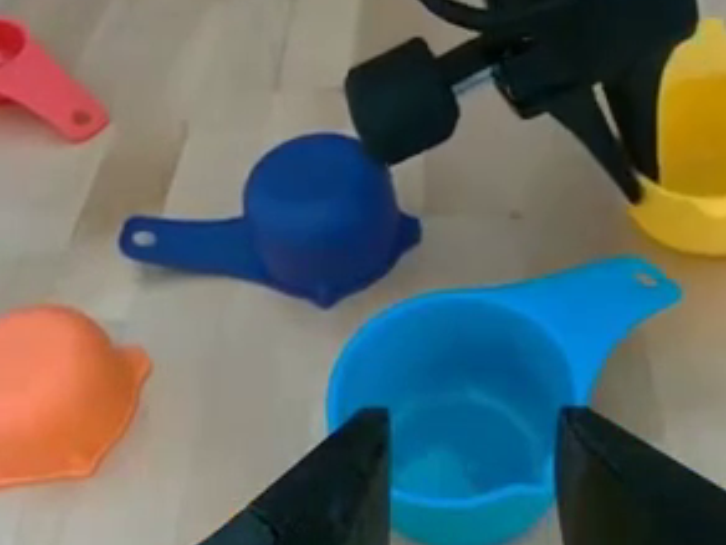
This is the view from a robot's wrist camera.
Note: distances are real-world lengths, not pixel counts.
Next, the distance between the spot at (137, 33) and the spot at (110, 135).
~11.2 centimeters
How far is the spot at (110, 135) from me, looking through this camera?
~49.2 centimeters
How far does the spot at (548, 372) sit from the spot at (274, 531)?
~22.5 centimeters
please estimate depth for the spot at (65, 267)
~42.0 centimeters
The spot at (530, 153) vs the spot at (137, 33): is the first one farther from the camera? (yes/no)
no
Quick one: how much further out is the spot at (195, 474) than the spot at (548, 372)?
~4.4 centimeters
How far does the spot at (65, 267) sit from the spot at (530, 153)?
~24.9 centimeters
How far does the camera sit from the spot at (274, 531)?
~6.9 centimeters
